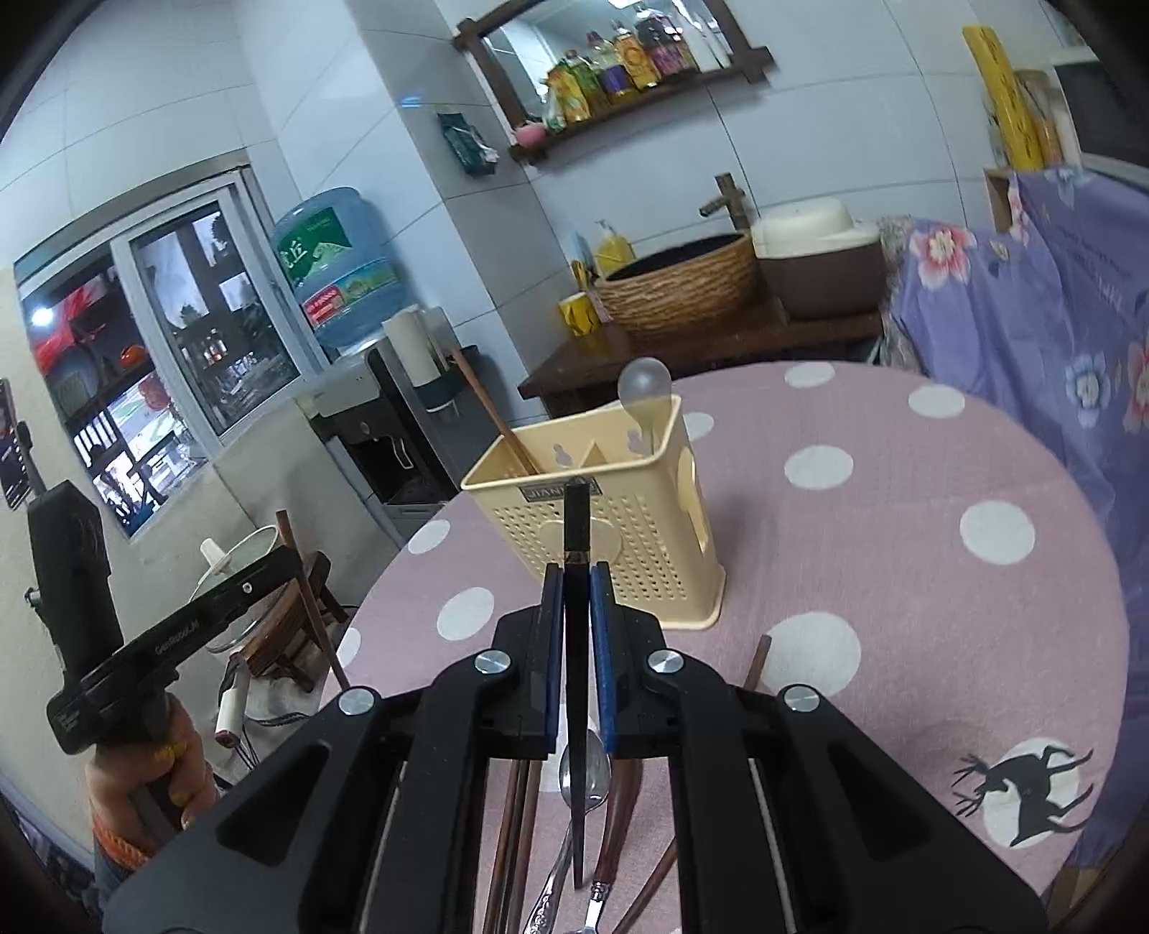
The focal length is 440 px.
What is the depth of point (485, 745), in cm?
6.6
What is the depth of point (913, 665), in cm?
19.1
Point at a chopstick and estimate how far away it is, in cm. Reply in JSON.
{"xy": [763, 644], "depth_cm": 26.1}
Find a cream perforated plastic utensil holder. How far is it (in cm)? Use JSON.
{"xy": [648, 510], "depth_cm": 24.4}
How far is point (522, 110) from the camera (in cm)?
97.7
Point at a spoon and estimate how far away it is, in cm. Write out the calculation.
Pixel: (644, 384)
Edges: (644, 357), (644, 446)
Size in pixels = 446 − 357 = 89 px
Actual size ≈ 5.9 cm
Depth = focal length × actual size / size in pixels = 440 × 5.9 / 89 = 29.2 cm
